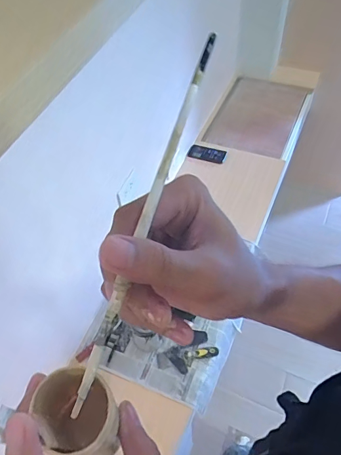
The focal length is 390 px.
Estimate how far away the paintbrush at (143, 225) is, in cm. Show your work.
Edge pixels: (215, 33), (71, 419)
Physical size across the line of sight ≈ 20.1 cm
Apparent size = √((215 − 71)² + (419 − 33)²) = 412 px
Depth = focal length × physical size / apparent size = 390 × 20.1 / 412 = 19.0 cm
